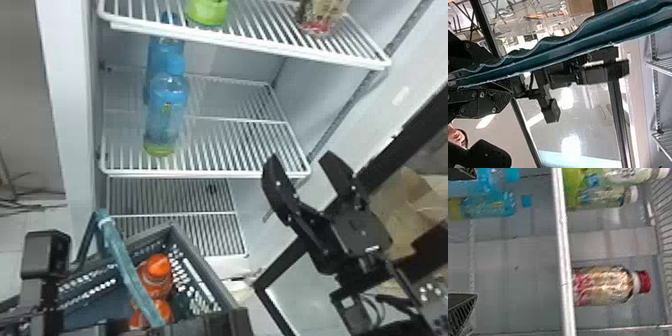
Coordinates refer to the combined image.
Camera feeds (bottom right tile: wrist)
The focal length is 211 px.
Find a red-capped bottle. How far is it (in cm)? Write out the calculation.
Pixel: (604, 286)
Opposite edges: (611, 265), (613, 304)
Span in pixels = sqrt((613 - 611)^2 + (304 - 265)^2) = 39 px
Physical span ≈ 6.1 cm
Depth = focal length * physical span / span in pixels = 211 * 6.1 / 39 = 33.0 cm
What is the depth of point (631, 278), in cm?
33.1
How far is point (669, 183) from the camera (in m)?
0.553
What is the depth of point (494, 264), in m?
0.642
